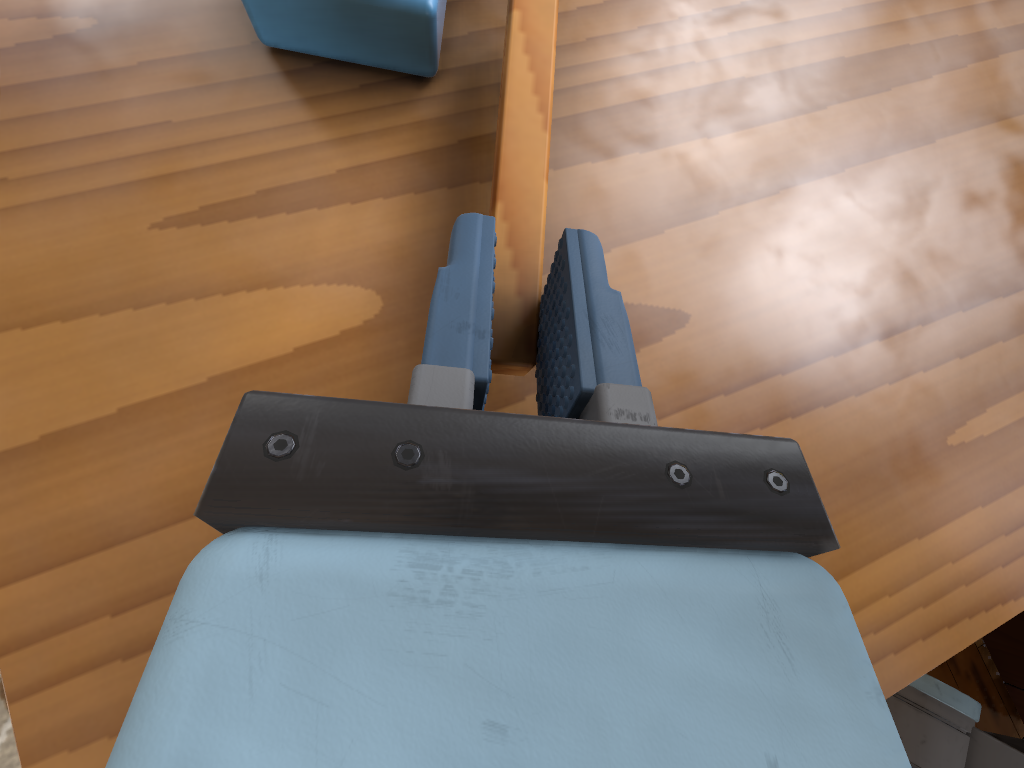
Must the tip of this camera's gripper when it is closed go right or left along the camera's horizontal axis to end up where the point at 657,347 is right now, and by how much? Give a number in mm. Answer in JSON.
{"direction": "right", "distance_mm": 57}

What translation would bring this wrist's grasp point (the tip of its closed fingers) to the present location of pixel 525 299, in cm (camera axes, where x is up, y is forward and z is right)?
(-0.6, 0.4, 0.2)

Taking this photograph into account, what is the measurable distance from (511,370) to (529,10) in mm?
130

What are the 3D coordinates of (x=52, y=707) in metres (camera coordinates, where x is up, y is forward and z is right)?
(-0.093, 0.123, -0.133)

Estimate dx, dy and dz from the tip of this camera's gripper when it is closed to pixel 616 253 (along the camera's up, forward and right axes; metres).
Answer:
(0.022, 0.050, 0.042)

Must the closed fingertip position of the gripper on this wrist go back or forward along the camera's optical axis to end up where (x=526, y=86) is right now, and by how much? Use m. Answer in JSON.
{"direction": "forward", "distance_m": 0.018}

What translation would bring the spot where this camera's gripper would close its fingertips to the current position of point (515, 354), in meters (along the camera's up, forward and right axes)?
(-0.024, 0.001, -0.001)

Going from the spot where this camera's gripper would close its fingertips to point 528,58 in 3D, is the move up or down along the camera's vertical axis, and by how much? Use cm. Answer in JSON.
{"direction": "up", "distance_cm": 8.0}

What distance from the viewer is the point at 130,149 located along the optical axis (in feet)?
0.51

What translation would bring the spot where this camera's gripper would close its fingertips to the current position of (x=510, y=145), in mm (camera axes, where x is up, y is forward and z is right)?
(46, 13, -2)

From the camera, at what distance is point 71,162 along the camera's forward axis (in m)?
0.15

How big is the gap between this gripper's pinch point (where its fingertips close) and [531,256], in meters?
0.01

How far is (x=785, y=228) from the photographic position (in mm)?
192

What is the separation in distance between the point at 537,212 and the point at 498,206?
1.3 cm

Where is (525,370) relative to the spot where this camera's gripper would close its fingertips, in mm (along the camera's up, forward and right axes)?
(-28, 5, 3)

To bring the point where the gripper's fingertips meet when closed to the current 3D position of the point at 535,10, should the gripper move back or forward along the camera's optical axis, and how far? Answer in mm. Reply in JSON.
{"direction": "forward", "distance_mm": 24}

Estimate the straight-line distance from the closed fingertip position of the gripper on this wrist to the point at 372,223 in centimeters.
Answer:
7.2

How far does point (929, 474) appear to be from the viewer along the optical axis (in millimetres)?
181

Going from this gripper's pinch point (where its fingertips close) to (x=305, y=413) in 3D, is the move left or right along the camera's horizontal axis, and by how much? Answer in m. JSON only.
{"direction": "left", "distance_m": 0.033}
